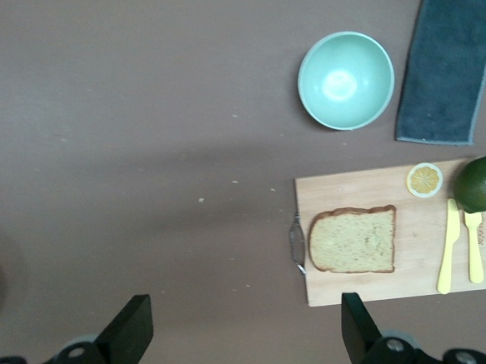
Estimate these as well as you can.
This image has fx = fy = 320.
Tell me the distance between the camera and the cutting board located at (378, 187). Roughly is fine. Tell me briefly. 53 cm or so.
I want to know the distance between the gripper fingertips and the slice located at (351, 238). Roughly is fine. Tell me briefly. 41 cm, roughly.
how much the gripper must go left-right, up-down and front-back for touching the blue bowl located at (347, 73)? Roughly is fine. Answer in a sentence. It's 13 cm right, 18 cm up and 35 cm forward.
the move, not forward, that aims the claw at the cutting board located at (378, 187)? Roughly is fine. Answer in a sentence. Correction is 19 cm right and 1 cm up.
